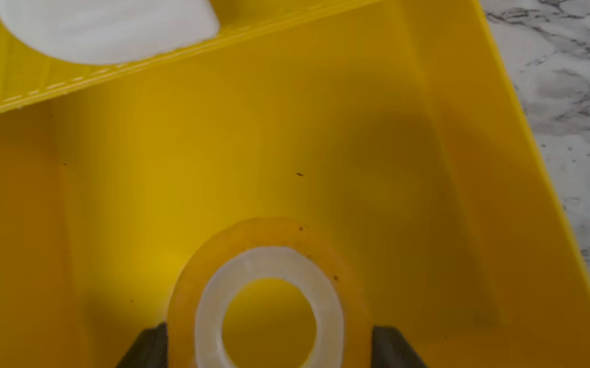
Let me know the depth of pixel (x=404, y=73).

172 mm

What's the z-distance of pixel (x=61, y=213) from the camera?

171 mm

Please give distance of pixel (x=109, y=207) from pixel (x=28, y=68).

97 mm

Quick check: how far is pixel (x=195, y=230) from pixel (x=532, y=158)?

131 mm

